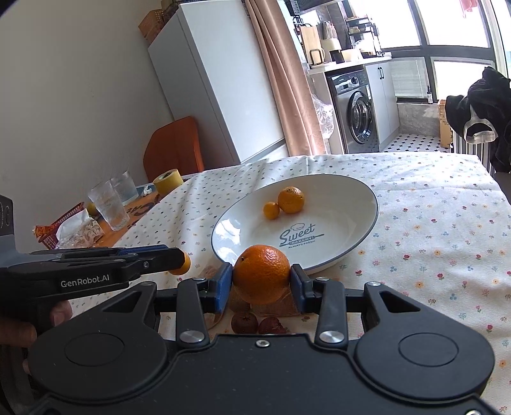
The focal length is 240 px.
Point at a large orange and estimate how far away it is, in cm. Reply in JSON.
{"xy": [261, 270], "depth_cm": 12.9}
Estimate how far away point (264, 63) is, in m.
1.08
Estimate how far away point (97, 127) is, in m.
1.07
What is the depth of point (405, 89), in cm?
207.9
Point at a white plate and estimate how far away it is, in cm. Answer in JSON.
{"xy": [339, 214], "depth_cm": 30.3}
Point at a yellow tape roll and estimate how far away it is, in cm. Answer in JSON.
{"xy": [171, 179], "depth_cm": 60.7}
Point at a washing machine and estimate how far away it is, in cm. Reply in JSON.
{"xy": [350, 93], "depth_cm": 155.5}
